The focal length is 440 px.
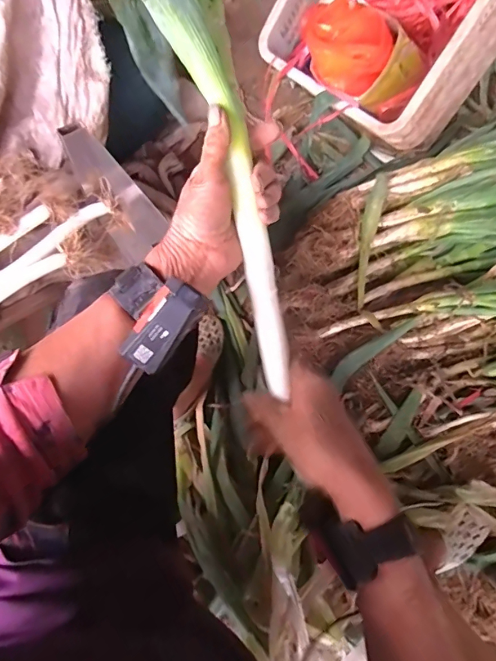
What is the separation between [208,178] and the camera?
34.2 cm

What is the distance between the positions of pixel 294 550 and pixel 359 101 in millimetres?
774

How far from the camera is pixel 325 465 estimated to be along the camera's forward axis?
1.034ft

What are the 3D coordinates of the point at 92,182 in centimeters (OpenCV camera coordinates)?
(-28.3, -27.0, 79.1)

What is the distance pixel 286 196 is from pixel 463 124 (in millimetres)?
500

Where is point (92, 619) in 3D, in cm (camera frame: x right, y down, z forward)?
(-12.0, 22.2, 34.6)

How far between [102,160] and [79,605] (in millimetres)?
682

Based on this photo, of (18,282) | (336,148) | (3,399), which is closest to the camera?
(3,399)

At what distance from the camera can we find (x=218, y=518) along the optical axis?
0.700 m

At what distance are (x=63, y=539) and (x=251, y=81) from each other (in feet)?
3.841

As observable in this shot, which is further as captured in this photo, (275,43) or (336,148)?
(336,148)

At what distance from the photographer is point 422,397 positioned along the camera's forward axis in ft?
2.602

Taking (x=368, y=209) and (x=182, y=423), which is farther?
(x=368, y=209)

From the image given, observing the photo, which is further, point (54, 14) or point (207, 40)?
point (54, 14)

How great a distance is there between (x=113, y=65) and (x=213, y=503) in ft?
2.605

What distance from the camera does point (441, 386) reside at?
0.803 meters

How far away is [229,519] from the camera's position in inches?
27.46

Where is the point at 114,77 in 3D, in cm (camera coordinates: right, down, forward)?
(-25.2, -48.0, 81.5)

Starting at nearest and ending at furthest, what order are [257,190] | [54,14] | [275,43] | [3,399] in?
[3,399] → [257,190] → [54,14] → [275,43]

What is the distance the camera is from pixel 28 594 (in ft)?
1.134

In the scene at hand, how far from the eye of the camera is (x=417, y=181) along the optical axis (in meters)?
0.878

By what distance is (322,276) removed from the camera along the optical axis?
853 mm

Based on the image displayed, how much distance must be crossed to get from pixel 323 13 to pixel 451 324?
609 millimetres
